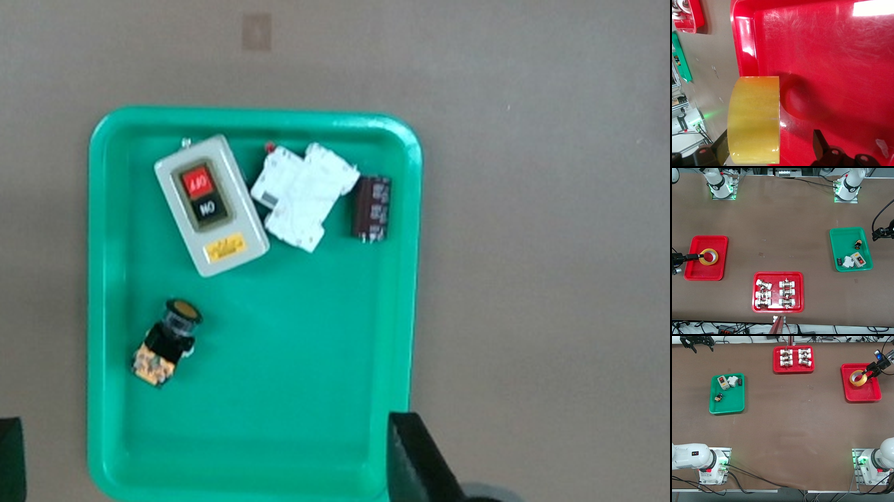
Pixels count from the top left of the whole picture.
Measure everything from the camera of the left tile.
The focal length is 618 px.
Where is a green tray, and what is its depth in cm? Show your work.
Pixel: (261, 442)
Edges: (87, 303), (416, 316)
Apparent size = √((416 − 87)² + (316 − 303)²) = 329 px
Physical size ≈ 26.5 cm
Depth = focal length × physical size ÷ apparent size = 618 × 26.5 ÷ 329 = 49.8 cm
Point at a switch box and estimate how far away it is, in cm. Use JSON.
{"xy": [211, 207], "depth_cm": 46.2}
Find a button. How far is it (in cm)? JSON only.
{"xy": [165, 344], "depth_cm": 50.0}
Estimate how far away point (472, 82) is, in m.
0.500
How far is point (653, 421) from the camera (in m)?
0.523
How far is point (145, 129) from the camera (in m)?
0.494
